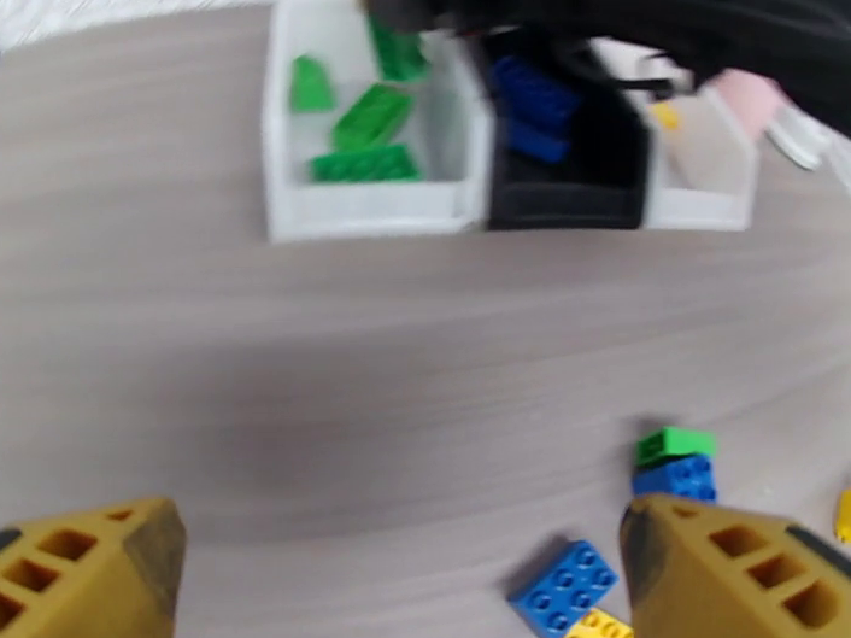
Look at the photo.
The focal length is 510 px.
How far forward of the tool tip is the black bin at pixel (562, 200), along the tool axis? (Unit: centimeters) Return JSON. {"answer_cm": 23}
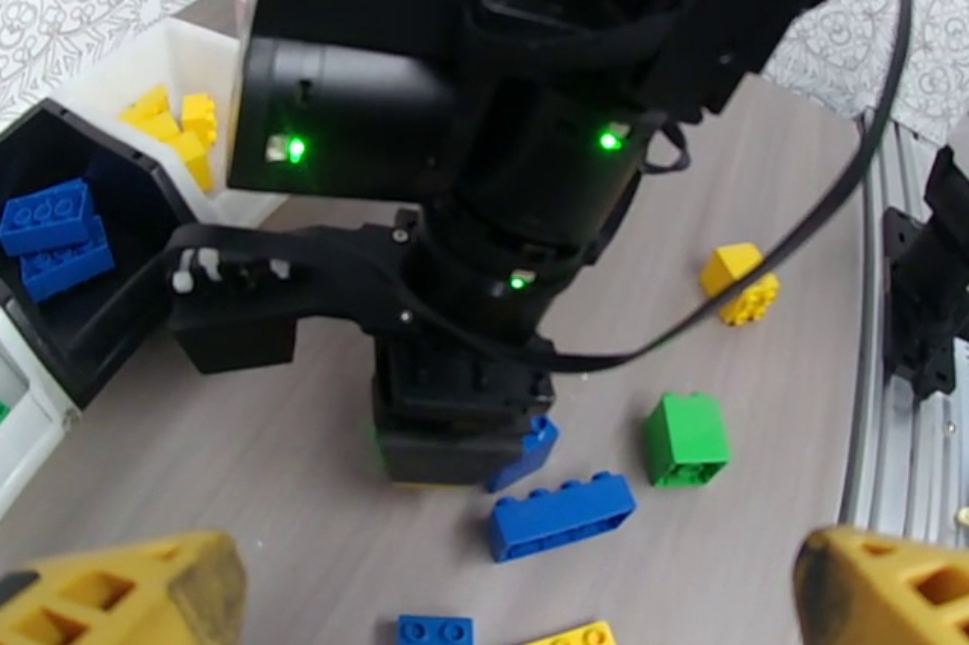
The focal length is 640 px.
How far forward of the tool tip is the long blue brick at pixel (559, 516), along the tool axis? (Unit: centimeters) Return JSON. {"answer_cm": 13}
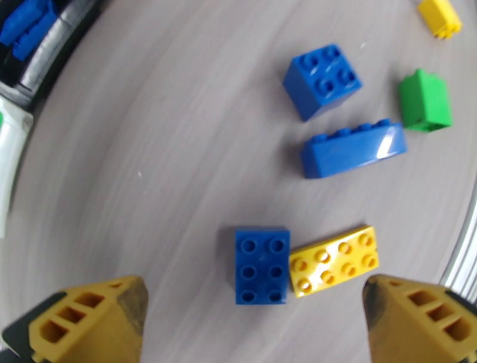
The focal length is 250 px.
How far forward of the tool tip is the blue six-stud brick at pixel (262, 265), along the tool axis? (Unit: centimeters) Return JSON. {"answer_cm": 4}
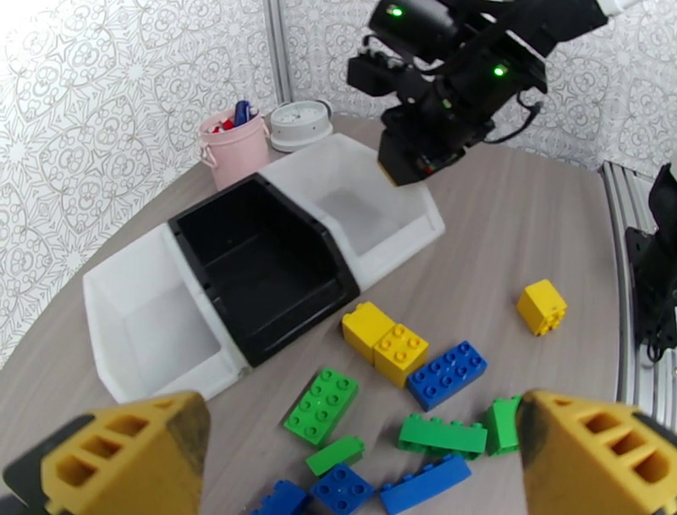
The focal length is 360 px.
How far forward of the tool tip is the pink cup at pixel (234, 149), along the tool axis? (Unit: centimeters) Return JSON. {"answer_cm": 39}
